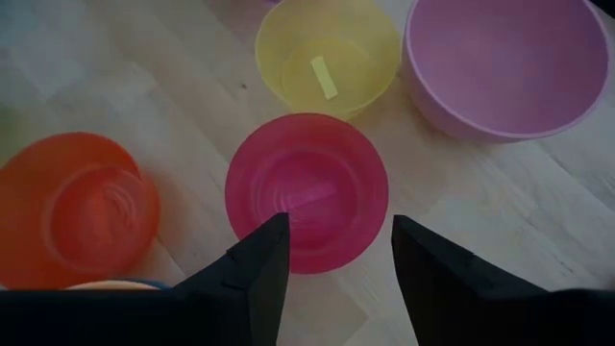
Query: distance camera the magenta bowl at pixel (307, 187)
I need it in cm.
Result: 27.1cm
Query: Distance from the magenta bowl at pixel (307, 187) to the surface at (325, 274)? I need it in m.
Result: 0.073m
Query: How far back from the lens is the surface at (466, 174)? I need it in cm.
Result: 27.8cm
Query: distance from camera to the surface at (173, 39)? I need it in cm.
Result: 30.6cm
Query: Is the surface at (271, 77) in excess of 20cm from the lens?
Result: yes
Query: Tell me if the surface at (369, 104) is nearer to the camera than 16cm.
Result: no
